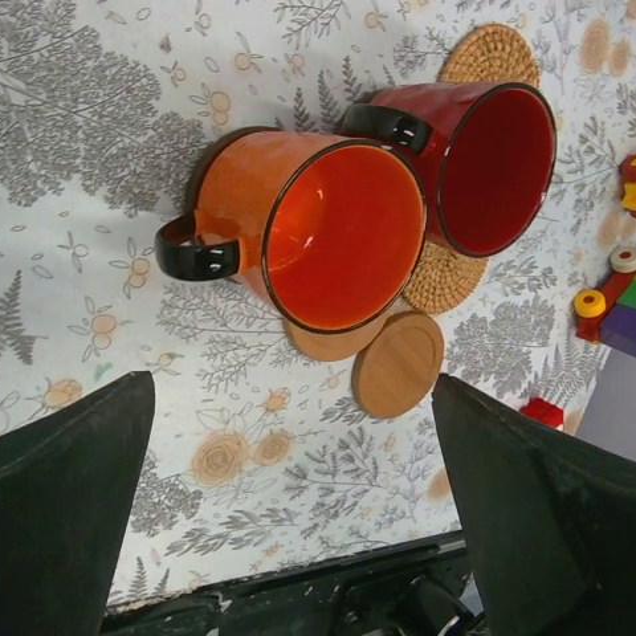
A mislabeled point sits on the orange cup seen at (310, 217) although it was supposed to mark the red cup seen at (477, 139). Is the mistake an offset to the left or right?
Answer: left
In image pixel coordinates, with x growing rightward, does the red cup seen at (477, 139) have a smaller x value than the orange cup seen at (310, 217)?
Answer: no
